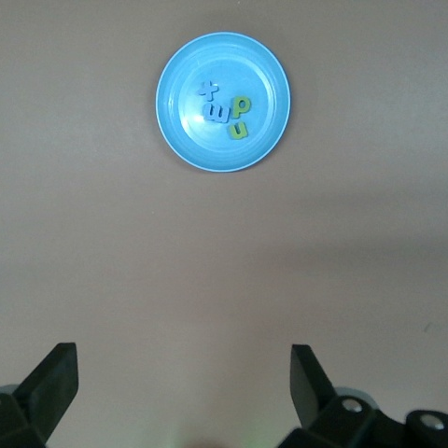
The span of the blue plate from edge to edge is 0.198 m.
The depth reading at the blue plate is 0.549 m.
